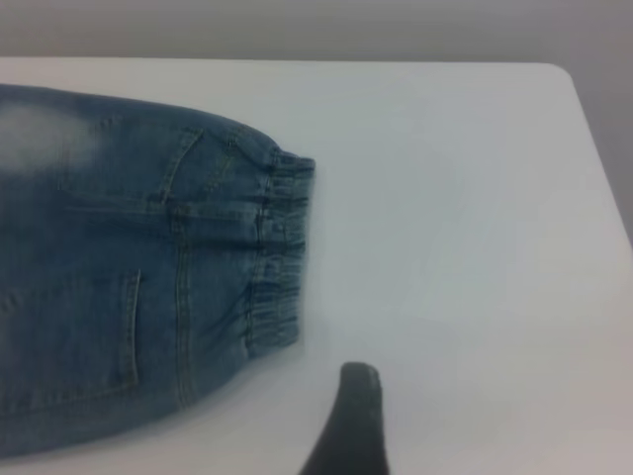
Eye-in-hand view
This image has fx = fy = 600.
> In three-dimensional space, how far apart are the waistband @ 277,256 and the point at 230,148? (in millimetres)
It comes to 139 millimetres.
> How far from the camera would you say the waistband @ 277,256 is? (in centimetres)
Close to 53 centimetres.
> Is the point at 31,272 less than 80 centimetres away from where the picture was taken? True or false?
True
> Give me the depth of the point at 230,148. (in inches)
It's roughly 24 inches from the lens.
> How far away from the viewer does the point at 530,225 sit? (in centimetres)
About 57 centimetres.
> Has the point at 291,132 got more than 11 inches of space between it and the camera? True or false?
True
